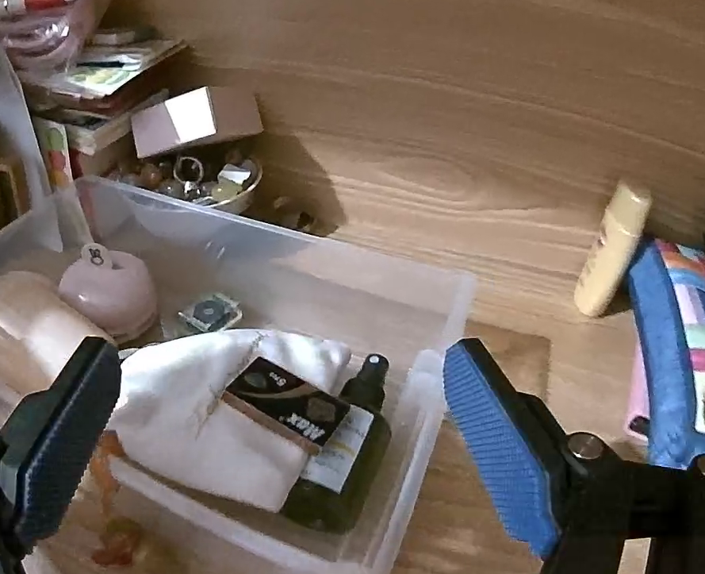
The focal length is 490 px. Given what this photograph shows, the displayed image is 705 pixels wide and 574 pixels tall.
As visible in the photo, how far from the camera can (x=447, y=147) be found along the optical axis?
1.117ft

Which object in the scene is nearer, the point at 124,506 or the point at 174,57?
the point at 124,506

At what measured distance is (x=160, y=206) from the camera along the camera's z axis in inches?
10.88

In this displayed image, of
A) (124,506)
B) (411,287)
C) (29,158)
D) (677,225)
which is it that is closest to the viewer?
(124,506)

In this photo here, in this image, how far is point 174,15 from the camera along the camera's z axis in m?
0.321

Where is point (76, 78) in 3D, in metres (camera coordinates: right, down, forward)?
(-0.182, -0.136, 0.267)

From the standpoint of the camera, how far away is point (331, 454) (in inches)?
7.53

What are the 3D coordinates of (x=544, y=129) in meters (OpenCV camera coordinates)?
(0.137, -0.104, 0.313)

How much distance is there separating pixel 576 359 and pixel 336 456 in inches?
7.78

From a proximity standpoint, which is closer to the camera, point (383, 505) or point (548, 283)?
point (383, 505)

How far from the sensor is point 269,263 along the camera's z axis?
0.919 ft

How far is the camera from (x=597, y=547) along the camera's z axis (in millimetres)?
58

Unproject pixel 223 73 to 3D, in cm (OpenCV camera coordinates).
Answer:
(-9.8, -16.4, 34.4)

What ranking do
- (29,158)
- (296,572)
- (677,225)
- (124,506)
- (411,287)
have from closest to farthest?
(296,572)
(124,506)
(411,287)
(29,158)
(677,225)

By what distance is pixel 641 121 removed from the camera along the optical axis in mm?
287

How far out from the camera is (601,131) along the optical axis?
0.986ft

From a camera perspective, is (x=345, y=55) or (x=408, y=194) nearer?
(x=345, y=55)

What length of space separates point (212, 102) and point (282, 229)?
0.353ft

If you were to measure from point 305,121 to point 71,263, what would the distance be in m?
0.200

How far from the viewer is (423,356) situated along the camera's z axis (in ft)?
0.908

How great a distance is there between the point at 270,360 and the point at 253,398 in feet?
0.087

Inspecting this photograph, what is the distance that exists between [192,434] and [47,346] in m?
0.086

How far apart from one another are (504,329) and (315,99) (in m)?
0.213
